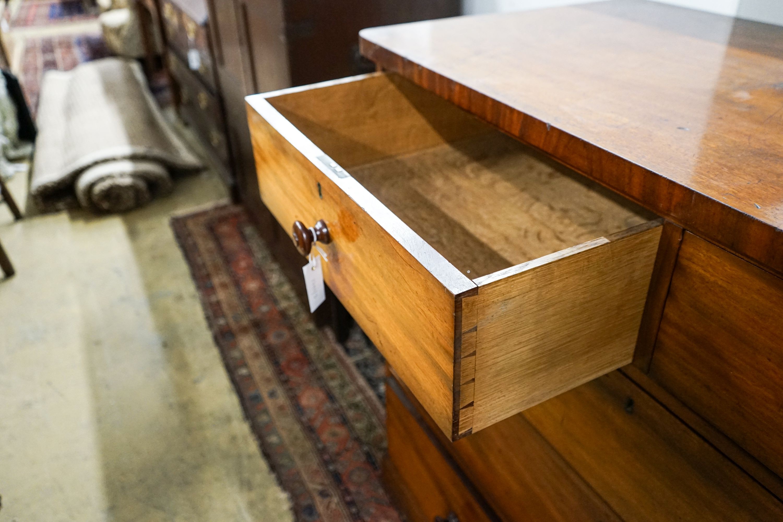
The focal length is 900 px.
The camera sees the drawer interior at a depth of 110.7 cm.
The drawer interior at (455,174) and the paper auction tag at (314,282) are 23.7 cm apart.
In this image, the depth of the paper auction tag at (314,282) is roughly 99.6 cm.
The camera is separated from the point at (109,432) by 141.0 cm.
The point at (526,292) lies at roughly 81.7 cm from the camera.
